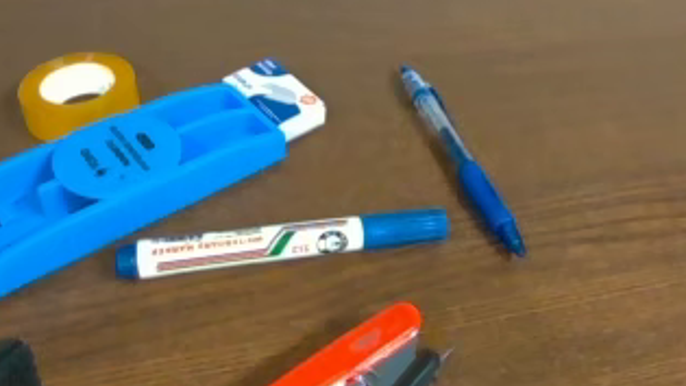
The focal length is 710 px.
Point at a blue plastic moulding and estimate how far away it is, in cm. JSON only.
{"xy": [92, 186], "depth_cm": 29.2}
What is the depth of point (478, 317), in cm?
29.3
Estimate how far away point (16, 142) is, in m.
0.35
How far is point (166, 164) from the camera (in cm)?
30.6
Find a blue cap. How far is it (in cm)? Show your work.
Position in the image: (410, 227)
Edges: (364, 232), (448, 223)
Size in the image = sqrt((448 - 364)^2 + (232 - 223)^2) = 84 px
Actual size ≈ 3.8 cm
Distance from the camera = focal length * actual size / size in the image = 710 * 3.8 / 84 = 32.1 cm
